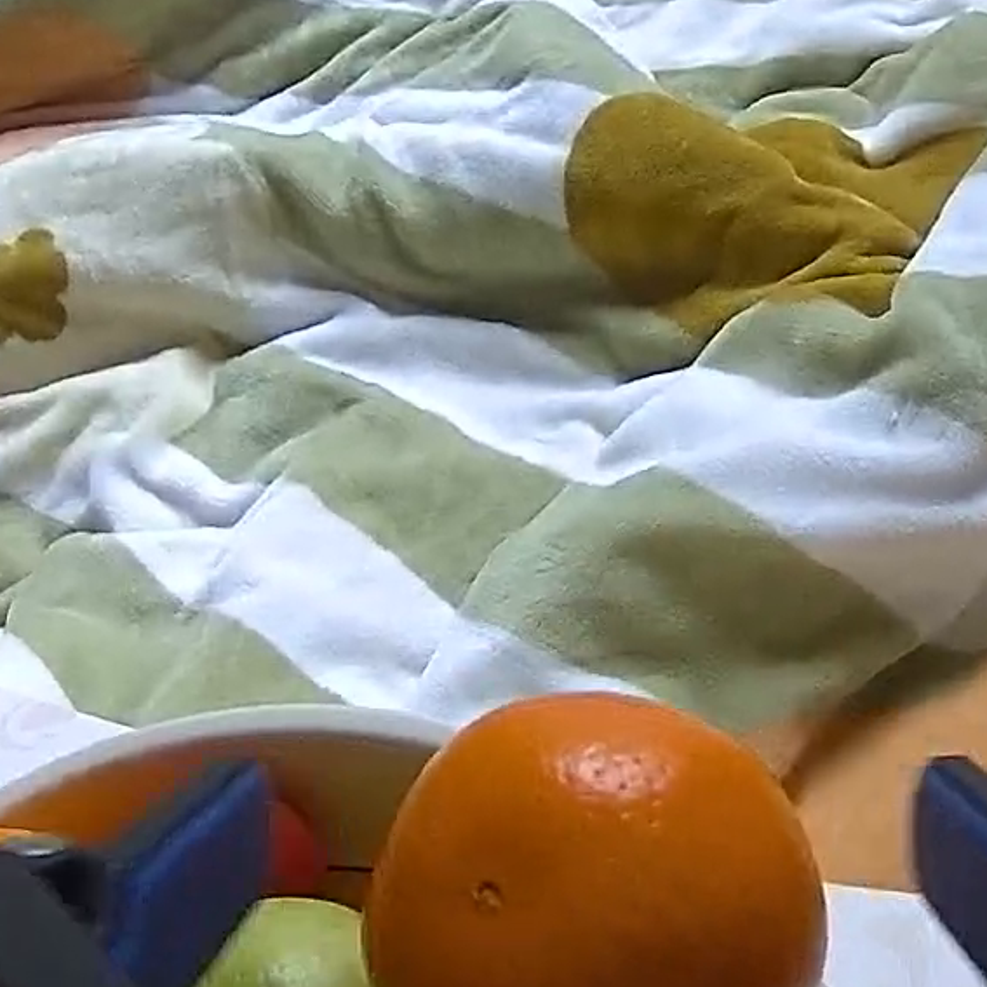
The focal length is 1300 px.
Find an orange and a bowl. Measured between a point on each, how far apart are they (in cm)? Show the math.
Orange: at (597, 904), depth: about 13.4 cm
Bowl: at (336, 763), depth: about 20.5 cm
Gap in the image plane: about 4.1 cm
Depth gap = 20.5 - 13.4 = 7.1 cm
Total distance = sqrt(gap in the image plane^2 + depth gap^2) = sqrt(4.1^2 + 7.1^2) = 8.2 cm
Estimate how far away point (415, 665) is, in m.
0.45
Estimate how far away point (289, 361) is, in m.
0.58
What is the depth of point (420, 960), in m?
0.14
